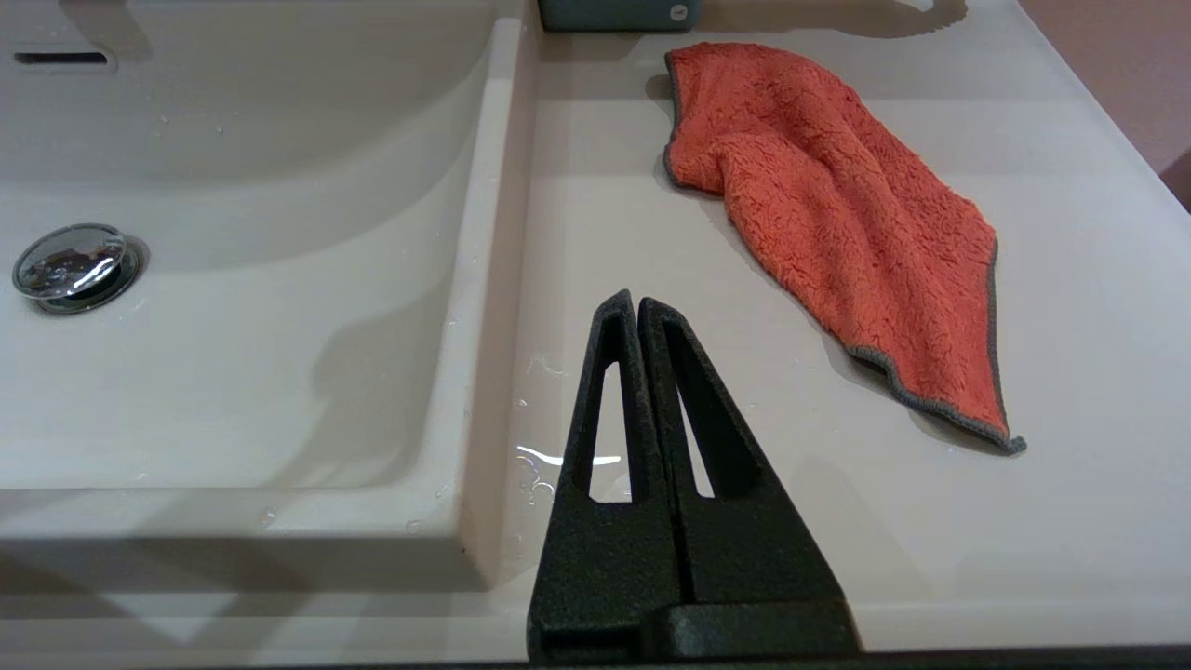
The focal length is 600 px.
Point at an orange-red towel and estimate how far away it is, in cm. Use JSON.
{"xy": [836, 224], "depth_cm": 30.1}
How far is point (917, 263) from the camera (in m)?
0.28
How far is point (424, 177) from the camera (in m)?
0.36
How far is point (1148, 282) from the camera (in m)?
0.29
